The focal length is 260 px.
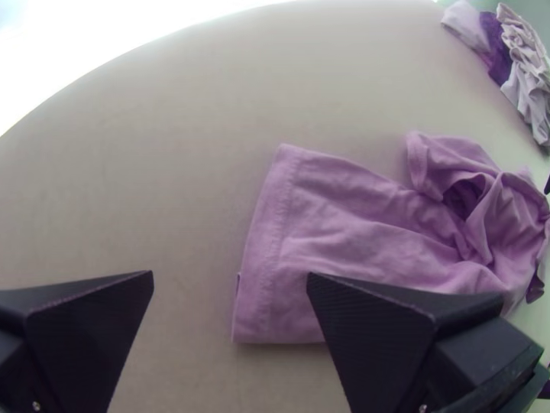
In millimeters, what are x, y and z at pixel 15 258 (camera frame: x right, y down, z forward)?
(-275, 57, 176)

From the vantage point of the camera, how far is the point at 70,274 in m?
0.180

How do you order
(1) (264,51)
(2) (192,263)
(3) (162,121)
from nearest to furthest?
(2) (192,263), (3) (162,121), (1) (264,51)

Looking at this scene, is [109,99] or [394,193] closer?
[394,193]

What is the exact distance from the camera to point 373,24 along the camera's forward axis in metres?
0.361

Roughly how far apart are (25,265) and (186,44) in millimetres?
349

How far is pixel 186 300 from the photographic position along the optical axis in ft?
0.605

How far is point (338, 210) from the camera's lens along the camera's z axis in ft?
0.674

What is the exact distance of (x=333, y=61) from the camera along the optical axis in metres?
0.302

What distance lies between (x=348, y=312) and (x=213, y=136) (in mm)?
209

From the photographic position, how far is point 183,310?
181mm

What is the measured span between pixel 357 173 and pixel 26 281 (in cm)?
34.2

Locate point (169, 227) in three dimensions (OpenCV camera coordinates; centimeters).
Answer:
(-8.7, 1.7, 20.6)

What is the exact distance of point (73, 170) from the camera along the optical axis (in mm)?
220

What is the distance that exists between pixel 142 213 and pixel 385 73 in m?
0.341

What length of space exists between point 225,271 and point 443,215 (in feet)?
0.662

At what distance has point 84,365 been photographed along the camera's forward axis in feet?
0.156

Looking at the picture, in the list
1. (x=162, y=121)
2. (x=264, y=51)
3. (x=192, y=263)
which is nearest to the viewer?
(x=192, y=263)

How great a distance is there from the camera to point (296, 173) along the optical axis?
0.212 metres

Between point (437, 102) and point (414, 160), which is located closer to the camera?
point (414, 160)

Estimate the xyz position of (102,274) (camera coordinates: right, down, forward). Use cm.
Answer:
(-14.5, 5.9, 18.5)

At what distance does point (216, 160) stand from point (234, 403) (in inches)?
8.11

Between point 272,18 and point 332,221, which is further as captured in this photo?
point 272,18
